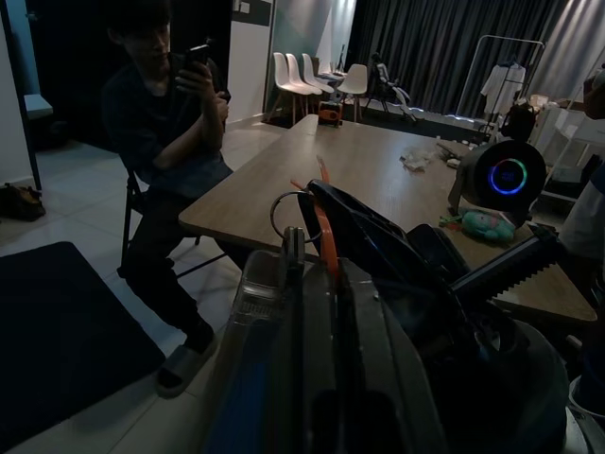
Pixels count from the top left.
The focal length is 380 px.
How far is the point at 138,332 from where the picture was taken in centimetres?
126.4 cm.
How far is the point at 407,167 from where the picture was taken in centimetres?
112.6 cm.
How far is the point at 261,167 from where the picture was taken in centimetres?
96.2 cm.
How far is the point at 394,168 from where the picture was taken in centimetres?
109.8 cm.
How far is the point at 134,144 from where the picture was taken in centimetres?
126.1 cm.
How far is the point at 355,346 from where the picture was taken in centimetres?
7.3 cm.
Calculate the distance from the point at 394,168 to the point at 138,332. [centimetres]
98.6 cm.
